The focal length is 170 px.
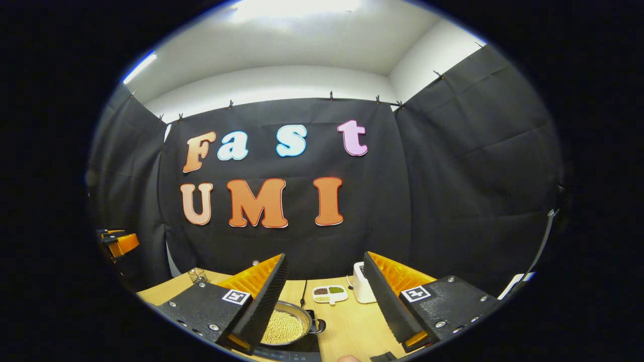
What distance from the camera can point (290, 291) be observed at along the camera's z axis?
0.55 metres

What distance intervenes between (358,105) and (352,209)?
80.8cm

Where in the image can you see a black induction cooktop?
[302,352]

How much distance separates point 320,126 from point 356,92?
4.207ft

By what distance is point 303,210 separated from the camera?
0.80 metres

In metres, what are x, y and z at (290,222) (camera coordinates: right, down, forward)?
(-0.163, 0.214, 0.776)

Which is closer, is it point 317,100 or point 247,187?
point 247,187

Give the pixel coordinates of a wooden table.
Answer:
[352, 327]

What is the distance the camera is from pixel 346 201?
833 millimetres

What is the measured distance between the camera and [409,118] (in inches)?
39.68

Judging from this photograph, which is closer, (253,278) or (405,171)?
(253,278)

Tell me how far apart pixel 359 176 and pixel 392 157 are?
11.09 inches

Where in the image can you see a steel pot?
(286, 326)

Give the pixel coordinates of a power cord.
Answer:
(302, 299)

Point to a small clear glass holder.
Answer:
(198,275)

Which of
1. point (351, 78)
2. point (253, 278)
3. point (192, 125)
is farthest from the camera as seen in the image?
point (351, 78)

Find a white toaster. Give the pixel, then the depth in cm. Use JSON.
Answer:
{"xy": [363, 289], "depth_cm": 42.7}

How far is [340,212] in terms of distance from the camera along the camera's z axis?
2.681 ft

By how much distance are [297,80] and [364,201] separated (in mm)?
1742

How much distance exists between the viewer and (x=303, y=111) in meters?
0.93

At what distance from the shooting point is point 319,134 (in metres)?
0.90

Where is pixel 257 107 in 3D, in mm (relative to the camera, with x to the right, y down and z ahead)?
(-432, -575, 882)

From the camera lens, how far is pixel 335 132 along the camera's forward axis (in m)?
0.91
